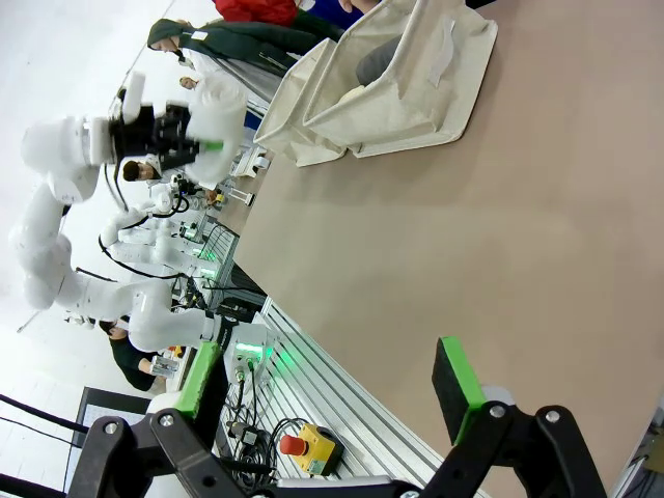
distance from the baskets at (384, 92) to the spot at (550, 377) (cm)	33
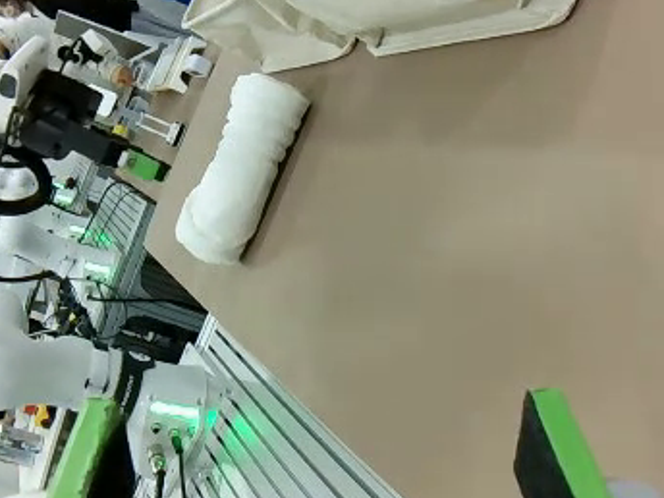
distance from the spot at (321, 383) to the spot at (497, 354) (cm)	19
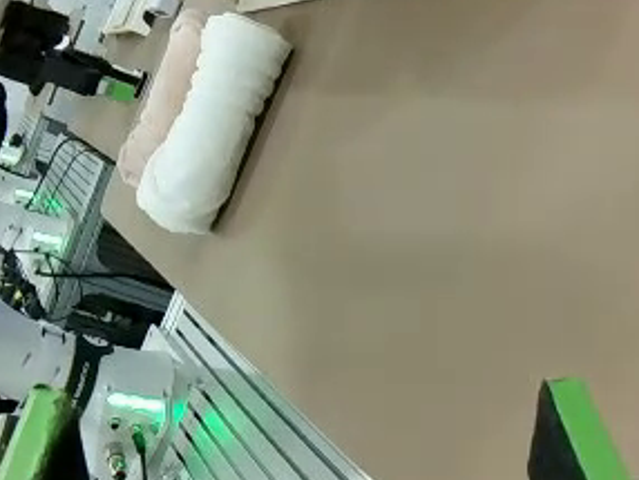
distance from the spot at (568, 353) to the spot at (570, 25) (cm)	19
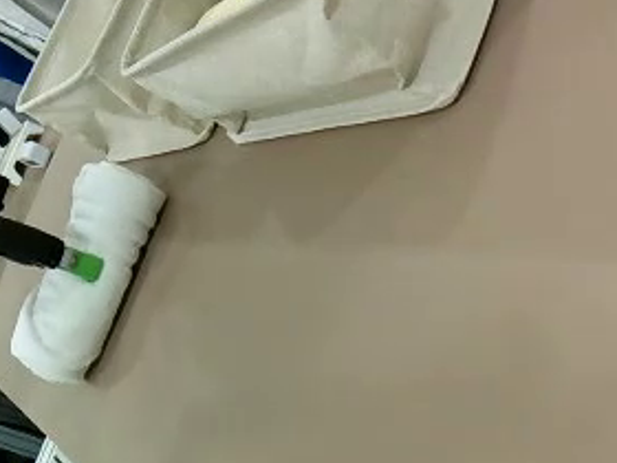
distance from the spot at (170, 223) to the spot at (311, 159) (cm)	20
